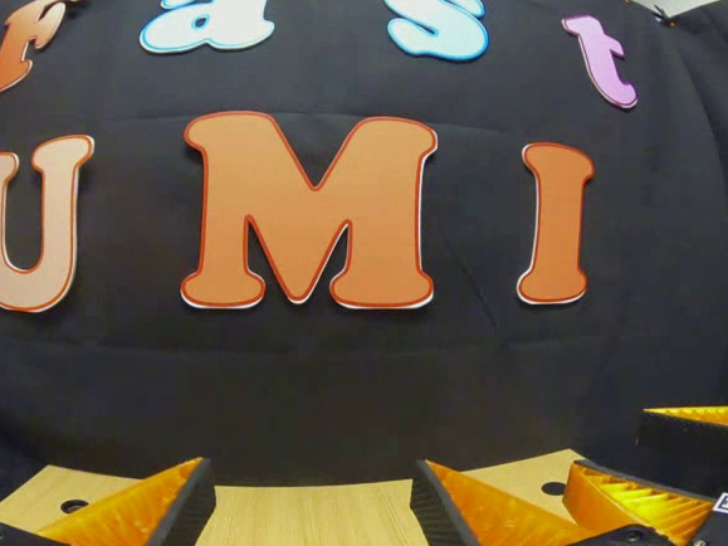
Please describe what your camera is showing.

Colourful cut-out letters are fixed to a black cloth backdrop behind a light wooden surface, with orange and black gripper fingers along the bottom.

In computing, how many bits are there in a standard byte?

Eight bits

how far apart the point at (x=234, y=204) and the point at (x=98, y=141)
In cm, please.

27.8 centimeters

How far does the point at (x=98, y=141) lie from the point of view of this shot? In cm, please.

53.0 centimeters

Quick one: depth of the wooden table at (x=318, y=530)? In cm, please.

50.8 centimeters

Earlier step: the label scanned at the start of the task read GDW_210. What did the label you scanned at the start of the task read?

The label read GDW_210.

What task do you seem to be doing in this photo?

Unclear from this photo

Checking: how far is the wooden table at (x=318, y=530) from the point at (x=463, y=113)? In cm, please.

79.9 centimeters

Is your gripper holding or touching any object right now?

No, nothing can be seen between the gripper's fingers.

